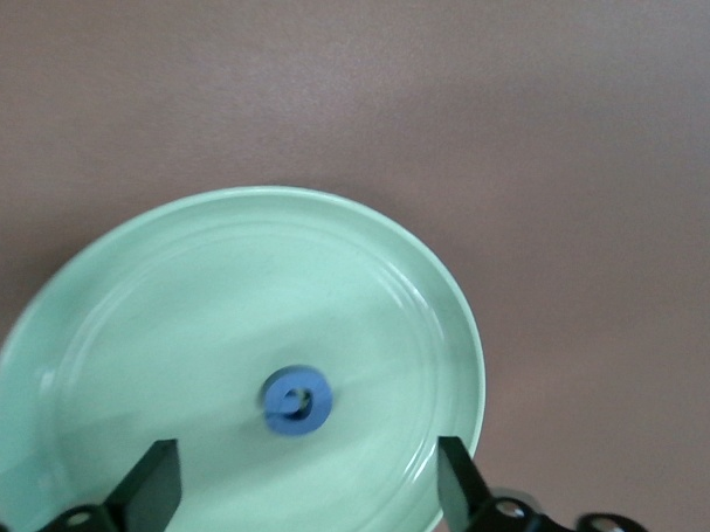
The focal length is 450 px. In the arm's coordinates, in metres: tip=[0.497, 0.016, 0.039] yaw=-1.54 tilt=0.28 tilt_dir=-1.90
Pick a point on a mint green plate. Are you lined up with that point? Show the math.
Mint green plate: at (154, 339)
Spot straight below the gripper: (290, 401)
Error right in the picture ≈ -0.054 m
Error up in the picture ≈ 0.033 m
Picture right, in the arm's axes = (cos(yaw), sin(yaw)) = (cos(-1.54), sin(-1.54)) = (0.031, -1.000)
Picture up, in the arm's axes = (-sin(yaw), cos(yaw)) = (1.000, 0.031)
Move = error right × picture right + error up × picture up = -0.054 × (0.031, -1.000) + 0.033 × (1.000, 0.031) = (0.031, 0.055) m
Target = tip + move = (0.497, 0.016) + (0.031, 0.055) = (0.528, 0.071) m
Distance to move = √(0.031² + 0.055²) = 0.063 m
Lined up (within 0.02 m)? 0.063 ≥ 0.02, so no
